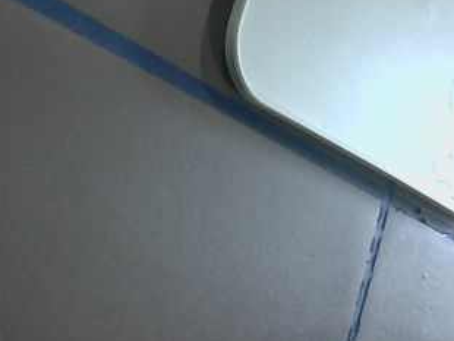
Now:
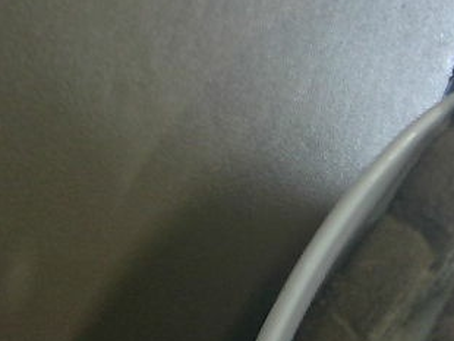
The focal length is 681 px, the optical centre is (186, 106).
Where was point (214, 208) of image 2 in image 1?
out of view
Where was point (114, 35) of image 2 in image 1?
out of view
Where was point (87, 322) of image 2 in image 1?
out of view
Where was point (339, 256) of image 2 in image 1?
out of view
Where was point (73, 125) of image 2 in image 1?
out of view
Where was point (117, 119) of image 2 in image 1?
out of view
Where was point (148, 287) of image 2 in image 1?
out of view
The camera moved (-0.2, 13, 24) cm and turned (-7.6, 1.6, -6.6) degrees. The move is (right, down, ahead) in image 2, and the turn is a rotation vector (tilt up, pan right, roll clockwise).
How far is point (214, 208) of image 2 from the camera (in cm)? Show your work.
Same point in image 1: out of view, so can't triangulate
Depth by eye ≈ 16.1 cm
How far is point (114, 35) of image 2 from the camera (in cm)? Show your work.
Same point in image 1: out of view, so can't triangulate
Depth by eye ≈ 13.0 cm
